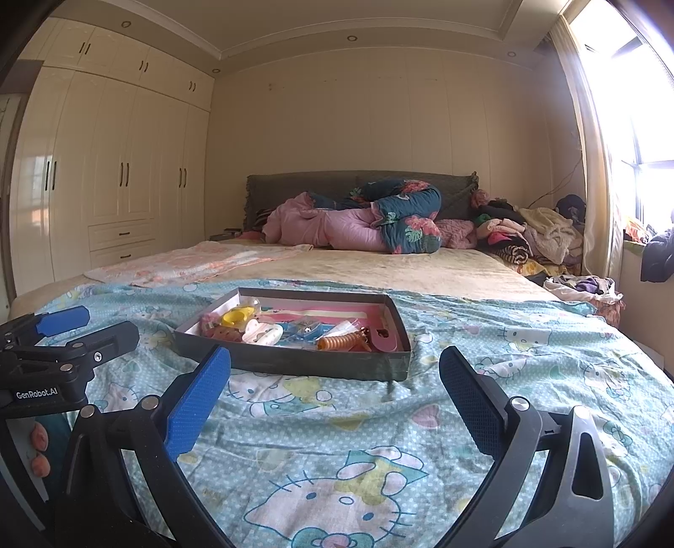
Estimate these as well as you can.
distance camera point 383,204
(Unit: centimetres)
Approx. 139.3 centimetres
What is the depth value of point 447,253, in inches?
Approx. 53.9 inches
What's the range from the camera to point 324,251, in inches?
Approx. 52.8 inches
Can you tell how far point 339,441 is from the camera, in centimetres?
Approx. 18.9 centimetres
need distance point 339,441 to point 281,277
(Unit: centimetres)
Approx. 59.6 centimetres
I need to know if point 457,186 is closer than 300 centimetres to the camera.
Yep
